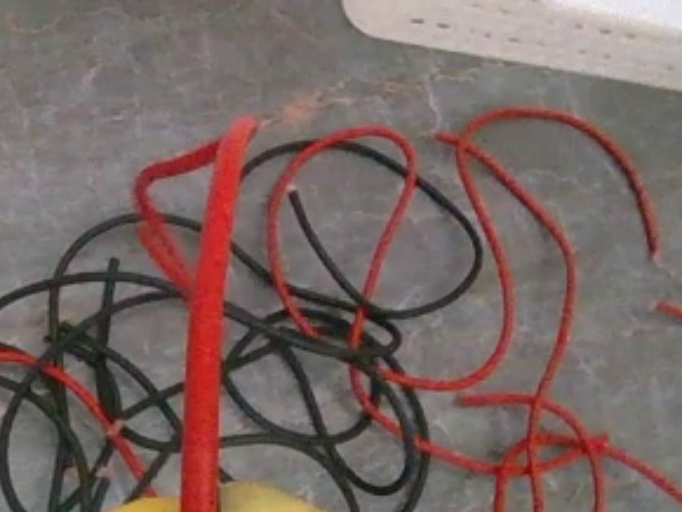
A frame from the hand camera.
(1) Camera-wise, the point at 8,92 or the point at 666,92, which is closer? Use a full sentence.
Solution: Of the point at 8,92 and the point at 666,92, nearest the camera position is the point at 8,92.
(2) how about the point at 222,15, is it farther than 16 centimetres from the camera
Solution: Yep
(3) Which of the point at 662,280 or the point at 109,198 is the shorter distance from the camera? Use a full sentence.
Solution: Of the point at 109,198 and the point at 662,280, the one nearer the lens is the point at 109,198.
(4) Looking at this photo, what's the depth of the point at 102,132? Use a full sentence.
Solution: Relative to the camera, the point at 102,132 sits at a depth of 32.9 centimetres.
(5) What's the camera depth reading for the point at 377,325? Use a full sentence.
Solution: The point at 377,325 appears at a camera distance of 35.1 centimetres.
